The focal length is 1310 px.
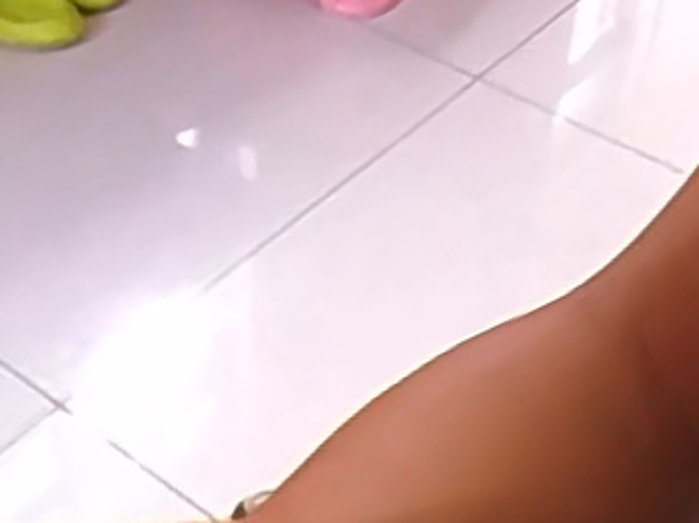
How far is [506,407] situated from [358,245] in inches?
34.29

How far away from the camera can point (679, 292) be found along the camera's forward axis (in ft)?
1.187

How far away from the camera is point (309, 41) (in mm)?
1423

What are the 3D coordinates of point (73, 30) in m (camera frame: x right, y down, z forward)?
(-0.295, -0.247, 1.386)

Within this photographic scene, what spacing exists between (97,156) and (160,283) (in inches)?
7.20

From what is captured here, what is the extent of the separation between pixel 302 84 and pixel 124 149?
206 millimetres

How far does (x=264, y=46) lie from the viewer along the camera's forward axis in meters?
1.408

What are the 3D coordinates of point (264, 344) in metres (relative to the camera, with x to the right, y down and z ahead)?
(-0.076, 0.073, 1.169)

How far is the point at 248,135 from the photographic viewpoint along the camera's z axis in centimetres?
130.9

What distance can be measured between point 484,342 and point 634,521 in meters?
0.069

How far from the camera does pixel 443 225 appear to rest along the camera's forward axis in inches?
50.08

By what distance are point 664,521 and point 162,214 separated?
888 millimetres

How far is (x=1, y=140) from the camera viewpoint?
1.262 m

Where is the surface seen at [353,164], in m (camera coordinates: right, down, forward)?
(0.004, -0.094, 1.270)

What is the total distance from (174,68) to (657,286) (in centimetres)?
106.2

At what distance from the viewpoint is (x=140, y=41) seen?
1.392m

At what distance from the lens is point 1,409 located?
105.5 cm

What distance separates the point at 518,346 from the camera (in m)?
0.389
